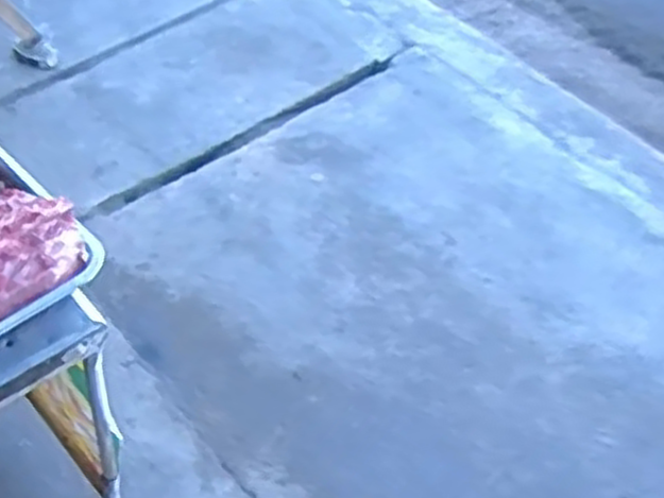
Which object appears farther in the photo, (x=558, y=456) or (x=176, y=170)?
(x=176, y=170)

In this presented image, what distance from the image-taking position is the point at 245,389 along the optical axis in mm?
1625

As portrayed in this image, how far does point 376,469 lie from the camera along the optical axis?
1593mm

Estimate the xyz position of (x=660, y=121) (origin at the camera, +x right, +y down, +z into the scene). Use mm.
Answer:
(863, -328, 2548)

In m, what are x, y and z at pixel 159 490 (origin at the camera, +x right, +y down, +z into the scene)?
(-0.312, 0.443, 1.467)

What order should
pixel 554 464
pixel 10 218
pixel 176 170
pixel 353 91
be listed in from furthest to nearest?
pixel 353 91 → pixel 176 170 → pixel 554 464 → pixel 10 218

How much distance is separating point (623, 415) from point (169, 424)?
2.905ft

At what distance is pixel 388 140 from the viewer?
2.169 metres

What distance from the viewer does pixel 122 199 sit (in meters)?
1.964

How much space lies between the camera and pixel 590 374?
178.5 centimetres

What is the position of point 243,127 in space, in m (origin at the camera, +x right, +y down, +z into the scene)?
(-0.232, -0.307, 2.183)

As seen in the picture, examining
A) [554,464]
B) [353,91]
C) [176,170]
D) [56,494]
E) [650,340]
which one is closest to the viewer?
[56,494]

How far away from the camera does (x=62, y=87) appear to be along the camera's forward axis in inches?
84.65

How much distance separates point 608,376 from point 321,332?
57.6 centimetres

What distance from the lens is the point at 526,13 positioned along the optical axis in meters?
2.834

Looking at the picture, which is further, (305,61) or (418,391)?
(305,61)

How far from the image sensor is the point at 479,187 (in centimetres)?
206.5

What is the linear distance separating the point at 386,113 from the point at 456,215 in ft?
1.356

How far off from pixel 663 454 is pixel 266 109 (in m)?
1.219

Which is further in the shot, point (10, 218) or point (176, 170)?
point (176, 170)

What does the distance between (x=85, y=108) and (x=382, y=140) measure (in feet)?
2.478

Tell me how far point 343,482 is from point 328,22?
1402mm

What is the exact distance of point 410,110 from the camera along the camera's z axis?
7.364 feet
